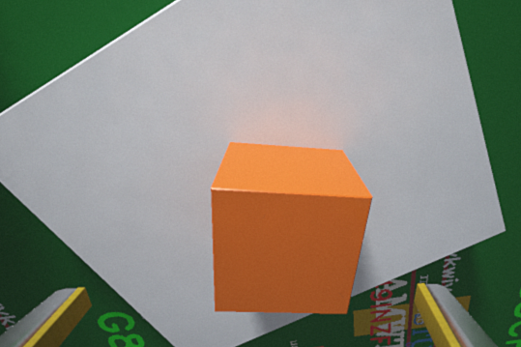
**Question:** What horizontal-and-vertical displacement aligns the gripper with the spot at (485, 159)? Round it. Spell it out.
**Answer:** Right by ten centimetres and up by two centimetres

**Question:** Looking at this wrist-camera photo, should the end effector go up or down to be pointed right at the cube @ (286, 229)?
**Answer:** Up

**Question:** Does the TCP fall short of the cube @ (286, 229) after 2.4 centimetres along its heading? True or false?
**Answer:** False

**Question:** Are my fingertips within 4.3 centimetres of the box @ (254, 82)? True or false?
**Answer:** False

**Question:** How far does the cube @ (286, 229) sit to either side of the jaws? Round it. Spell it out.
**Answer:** Right by one centimetre

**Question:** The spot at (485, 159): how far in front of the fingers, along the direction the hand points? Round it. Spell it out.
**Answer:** Seven centimetres

